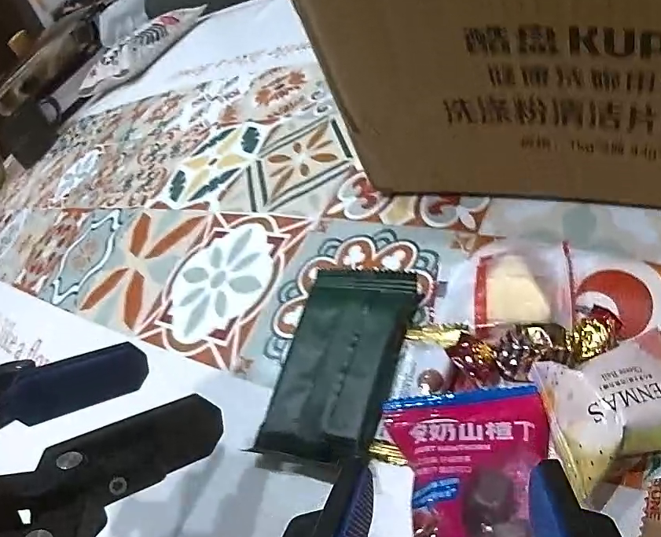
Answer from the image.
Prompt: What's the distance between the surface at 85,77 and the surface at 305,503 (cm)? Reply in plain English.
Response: Straight line: 84 cm.

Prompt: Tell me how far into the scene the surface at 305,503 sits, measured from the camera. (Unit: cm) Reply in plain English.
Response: That's 17 cm.

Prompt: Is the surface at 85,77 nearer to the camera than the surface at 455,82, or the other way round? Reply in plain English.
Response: That's the surface at 455,82.

